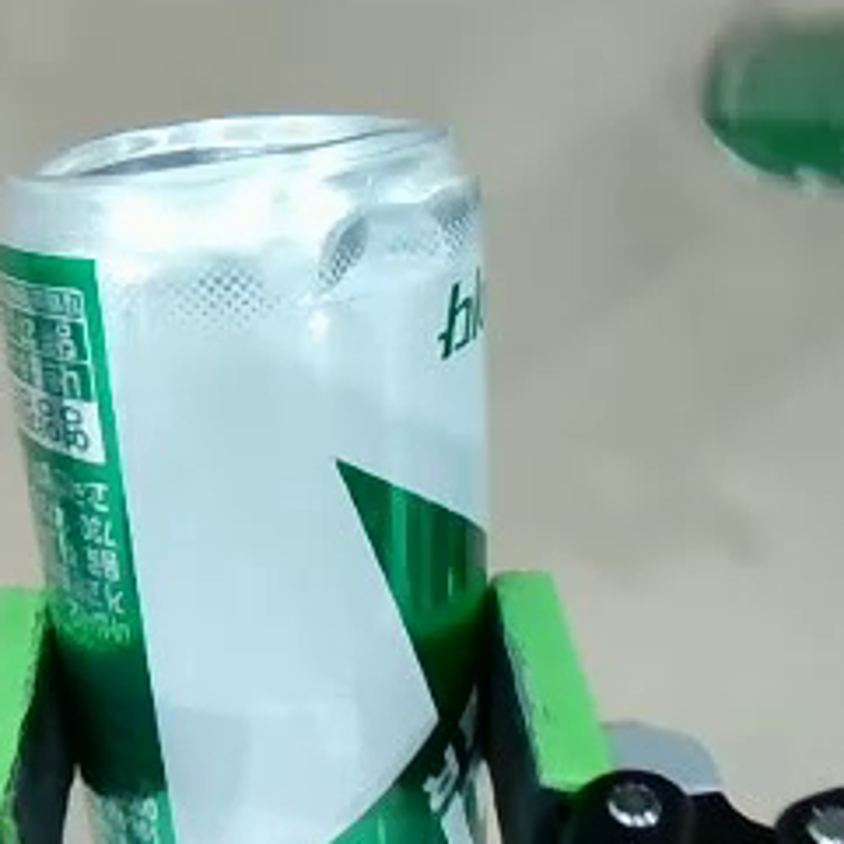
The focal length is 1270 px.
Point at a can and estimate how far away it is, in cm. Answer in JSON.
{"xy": [246, 302], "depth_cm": 11.3}
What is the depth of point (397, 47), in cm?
37.1
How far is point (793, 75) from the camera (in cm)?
33.5
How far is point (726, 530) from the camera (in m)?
0.416
